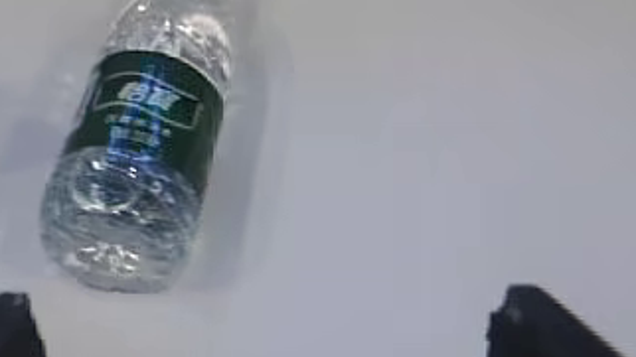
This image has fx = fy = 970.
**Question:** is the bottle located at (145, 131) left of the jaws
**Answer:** yes

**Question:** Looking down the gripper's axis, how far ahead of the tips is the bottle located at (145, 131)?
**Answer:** about 24 centimeters

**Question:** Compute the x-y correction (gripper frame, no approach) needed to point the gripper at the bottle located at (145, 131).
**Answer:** 4 centimeters left; 9 centimeters down

